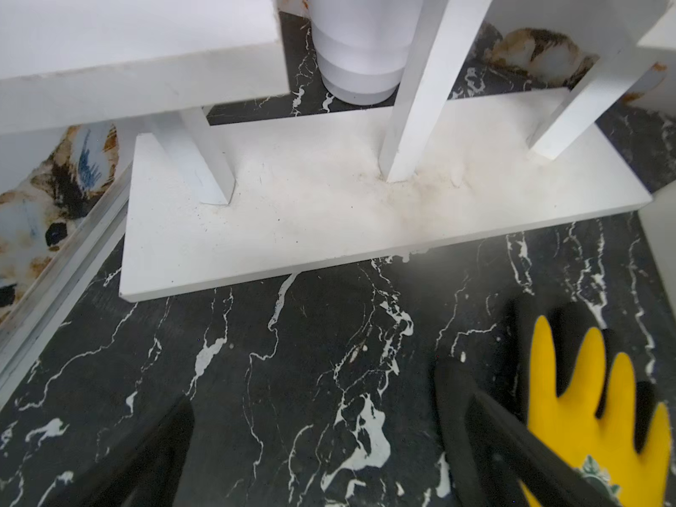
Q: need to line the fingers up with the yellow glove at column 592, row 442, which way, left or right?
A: right
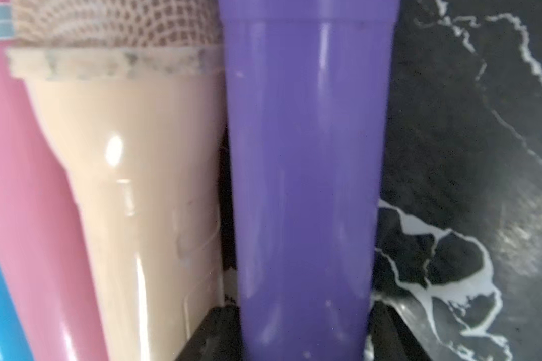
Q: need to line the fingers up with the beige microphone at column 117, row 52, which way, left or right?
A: left
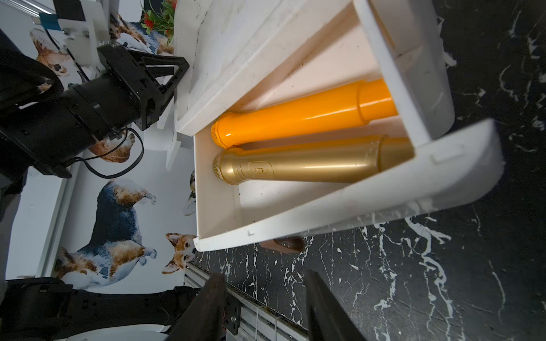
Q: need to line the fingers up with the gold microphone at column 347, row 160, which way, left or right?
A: right
